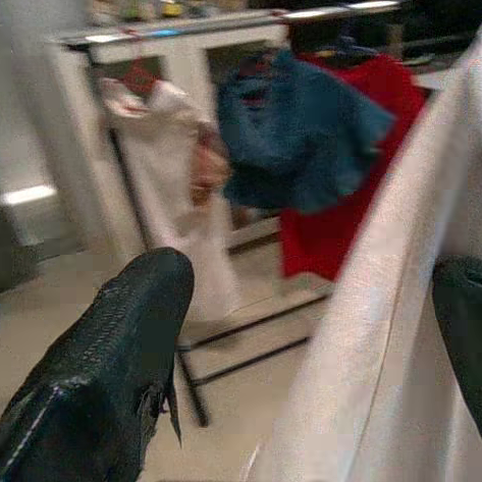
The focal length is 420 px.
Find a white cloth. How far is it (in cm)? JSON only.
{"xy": [171, 215], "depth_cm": 91.0}
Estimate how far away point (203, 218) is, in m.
0.885
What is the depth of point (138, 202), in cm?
89.0
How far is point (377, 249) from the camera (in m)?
0.100
